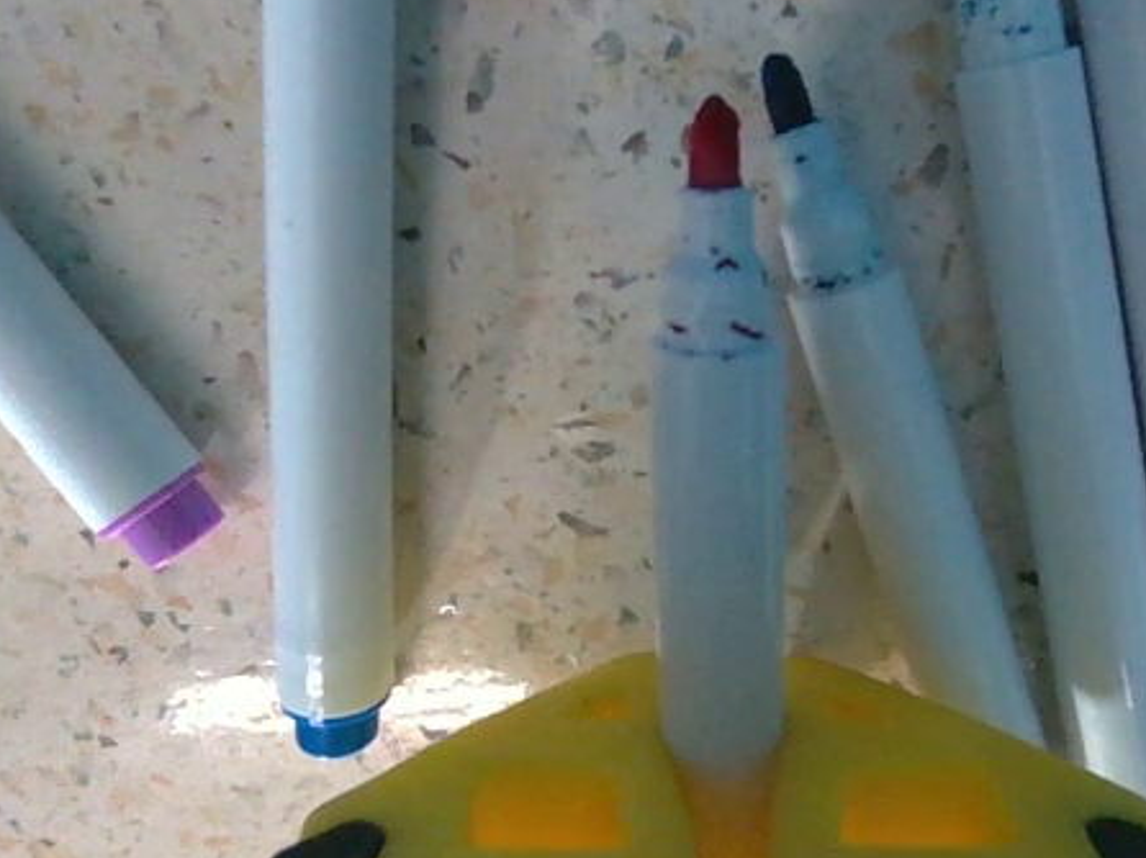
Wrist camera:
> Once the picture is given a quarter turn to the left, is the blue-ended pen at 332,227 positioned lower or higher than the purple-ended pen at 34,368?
higher
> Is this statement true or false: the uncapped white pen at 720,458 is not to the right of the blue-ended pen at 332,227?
false
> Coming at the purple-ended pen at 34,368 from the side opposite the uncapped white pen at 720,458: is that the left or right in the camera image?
left
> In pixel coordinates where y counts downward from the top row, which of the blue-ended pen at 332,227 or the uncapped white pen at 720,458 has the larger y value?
the uncapped white pen
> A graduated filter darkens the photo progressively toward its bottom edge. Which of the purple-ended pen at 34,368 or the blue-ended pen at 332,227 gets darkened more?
the purple-ended pen
